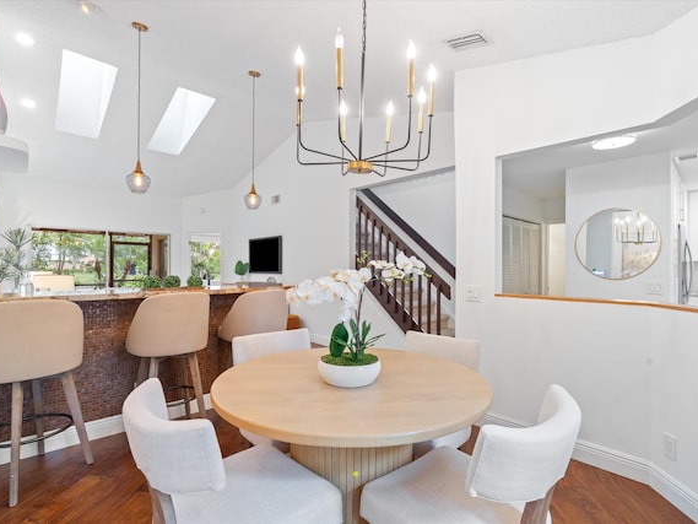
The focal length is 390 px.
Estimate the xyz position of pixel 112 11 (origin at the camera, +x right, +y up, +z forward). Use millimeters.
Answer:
(-1890, 2001, 3127)

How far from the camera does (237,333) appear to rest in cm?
303

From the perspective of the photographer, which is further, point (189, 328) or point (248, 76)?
point (248, 76)

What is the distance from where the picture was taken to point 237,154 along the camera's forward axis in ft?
22.0

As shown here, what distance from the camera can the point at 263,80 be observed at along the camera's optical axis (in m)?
4.22

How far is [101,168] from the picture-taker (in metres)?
6.48

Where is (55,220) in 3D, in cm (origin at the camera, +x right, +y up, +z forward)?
(-504, 72, 675)

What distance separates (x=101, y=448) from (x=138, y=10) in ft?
10.5

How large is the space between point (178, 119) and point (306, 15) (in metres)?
4.26

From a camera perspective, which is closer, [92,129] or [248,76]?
[248,76]

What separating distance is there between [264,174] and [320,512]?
21.1 feet

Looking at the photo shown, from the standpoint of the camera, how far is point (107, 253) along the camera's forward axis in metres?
7.38

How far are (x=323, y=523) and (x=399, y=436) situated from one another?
16.3 inches

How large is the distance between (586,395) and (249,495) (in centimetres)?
221

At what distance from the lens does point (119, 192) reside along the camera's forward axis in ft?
24.4

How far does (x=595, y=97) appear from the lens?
2.39 m

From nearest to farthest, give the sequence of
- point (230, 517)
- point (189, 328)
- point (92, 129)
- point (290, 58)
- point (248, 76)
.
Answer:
point (230, 517) < point (189, 328) < point (290, 58) < point (248, 76) < point (92, 129)

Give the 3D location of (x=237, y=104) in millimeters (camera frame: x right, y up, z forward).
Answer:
(-1530, 2158, 5339)

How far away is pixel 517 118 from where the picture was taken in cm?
275

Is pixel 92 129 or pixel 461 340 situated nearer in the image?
pixel 461 340

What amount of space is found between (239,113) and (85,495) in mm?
4859

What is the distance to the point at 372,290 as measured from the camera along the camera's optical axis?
16.3 ft

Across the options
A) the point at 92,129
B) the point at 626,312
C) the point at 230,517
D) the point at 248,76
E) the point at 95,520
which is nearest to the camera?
the point at 230,517
